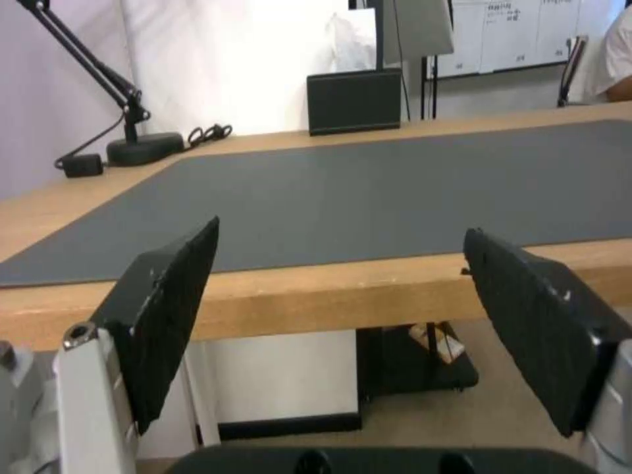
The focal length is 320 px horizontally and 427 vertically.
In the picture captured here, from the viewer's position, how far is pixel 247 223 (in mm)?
305

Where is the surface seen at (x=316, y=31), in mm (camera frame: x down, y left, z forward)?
(-380, -2, 782)

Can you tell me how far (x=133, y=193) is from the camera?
418mm

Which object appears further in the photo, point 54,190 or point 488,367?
point 488,367

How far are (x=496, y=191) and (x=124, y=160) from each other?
0.64m

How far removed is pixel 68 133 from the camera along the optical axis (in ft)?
2.69

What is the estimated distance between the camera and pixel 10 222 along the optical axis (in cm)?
35.7

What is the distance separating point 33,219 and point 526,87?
3501 mm

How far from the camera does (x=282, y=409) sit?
1.11 m

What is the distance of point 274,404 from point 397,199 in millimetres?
925

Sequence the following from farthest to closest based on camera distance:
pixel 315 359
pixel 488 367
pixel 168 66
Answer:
pixel 488 367 → pixel 315 359 → pixel 168 66

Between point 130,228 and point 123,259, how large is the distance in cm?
6.4

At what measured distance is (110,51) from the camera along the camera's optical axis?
2.469ft

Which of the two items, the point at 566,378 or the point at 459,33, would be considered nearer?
the point at 566,378

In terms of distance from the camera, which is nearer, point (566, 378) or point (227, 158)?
point (566, 378)

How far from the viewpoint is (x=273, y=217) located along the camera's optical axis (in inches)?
12.36

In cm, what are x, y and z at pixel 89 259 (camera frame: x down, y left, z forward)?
(1.4, 18.9, 26.3)

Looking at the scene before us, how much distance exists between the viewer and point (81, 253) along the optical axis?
0.27 m

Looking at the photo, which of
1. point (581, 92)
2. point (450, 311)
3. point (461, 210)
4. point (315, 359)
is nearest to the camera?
point (450, 311)

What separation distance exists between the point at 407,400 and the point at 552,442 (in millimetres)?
460

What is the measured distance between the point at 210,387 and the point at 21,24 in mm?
883

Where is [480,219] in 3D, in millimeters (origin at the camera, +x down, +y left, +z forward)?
(-12, -141, 274)

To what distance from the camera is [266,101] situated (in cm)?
82.1
